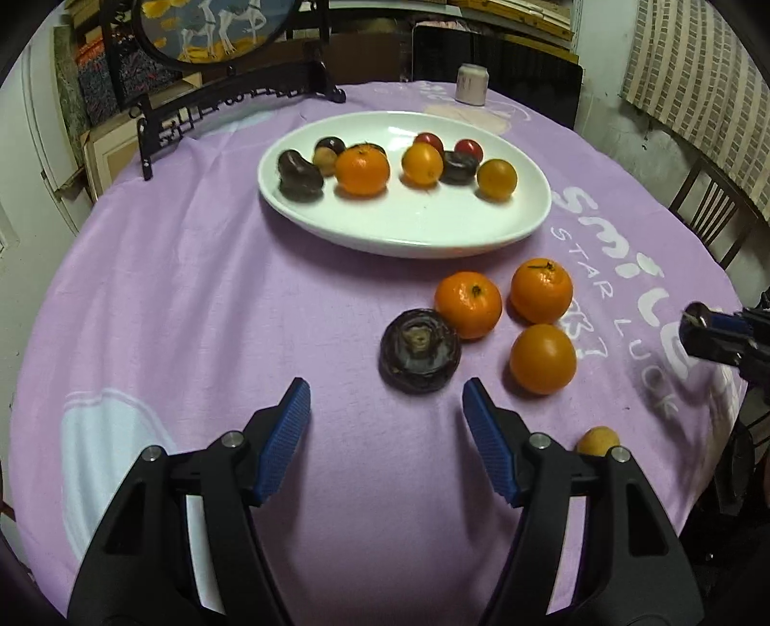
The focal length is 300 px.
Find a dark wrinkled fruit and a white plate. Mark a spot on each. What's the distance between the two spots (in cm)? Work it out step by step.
Dark wrinkled fruit: pixel (421, 350), depth: about 13.3 cm
White plate: pixel (439, 222), depth: about 21.4 cm
Difference across the image: about 8.6 cm
Depth difference = 21.4 - 13.3 = 8.1 cm
Total distance = sqrt(difference across the image^2 + depth difference^2) = sqrt(8.6^2 + 8.1^2) = 11.8 cm
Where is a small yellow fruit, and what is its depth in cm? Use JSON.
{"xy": [597, 442], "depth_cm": 10.4}
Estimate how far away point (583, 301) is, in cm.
18.1
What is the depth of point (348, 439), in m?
0.123
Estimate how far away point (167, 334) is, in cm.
14.9
